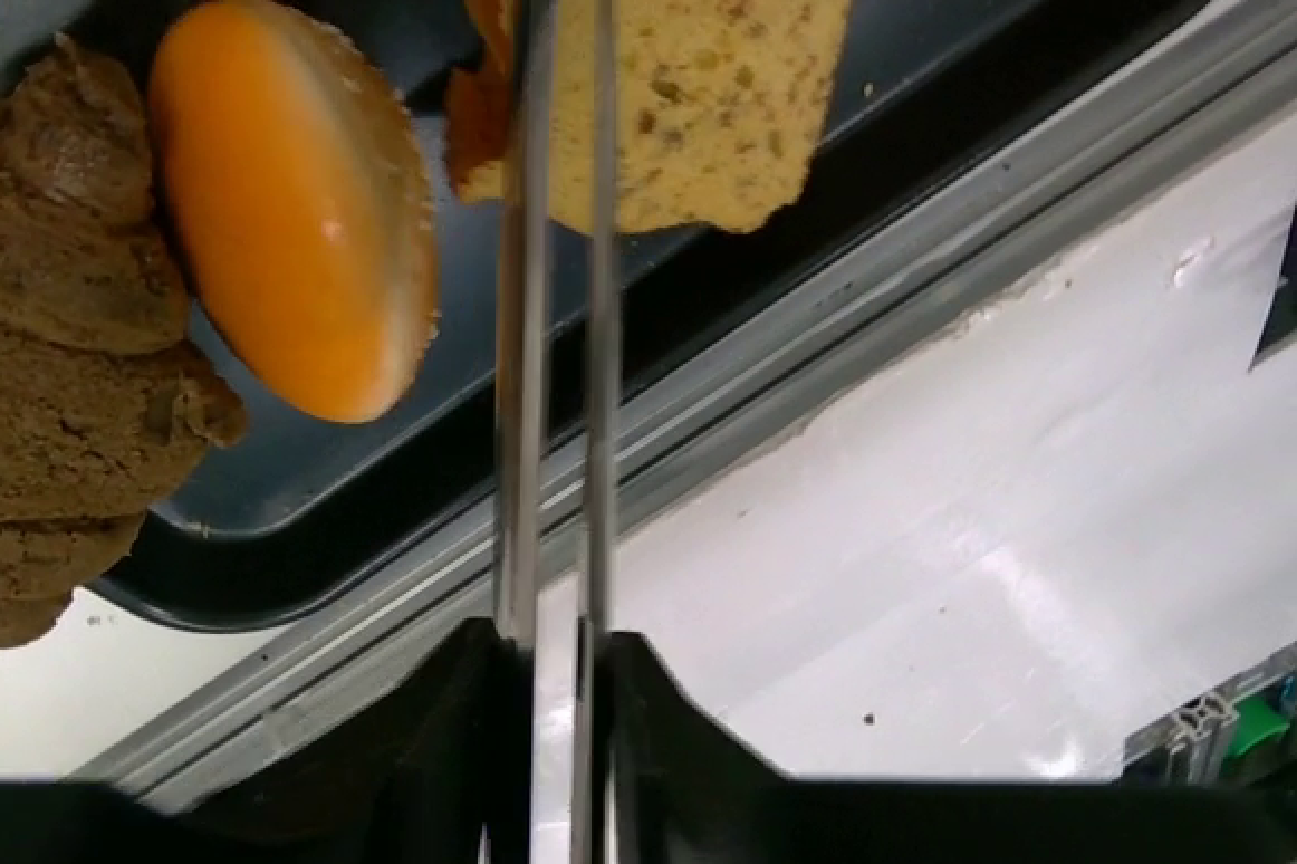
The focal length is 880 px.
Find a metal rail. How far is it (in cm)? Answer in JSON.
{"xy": [809, 358], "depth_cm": 28.1}
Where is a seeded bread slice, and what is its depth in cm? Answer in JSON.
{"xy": [708, 101], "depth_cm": 18.8}
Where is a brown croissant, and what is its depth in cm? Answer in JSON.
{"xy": [27, 380], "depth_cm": 14.9}
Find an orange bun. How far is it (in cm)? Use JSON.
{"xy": [295, 213], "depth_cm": 15.0}
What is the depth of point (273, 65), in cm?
14.2
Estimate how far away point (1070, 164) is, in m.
0.269
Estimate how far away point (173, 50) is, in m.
0.143
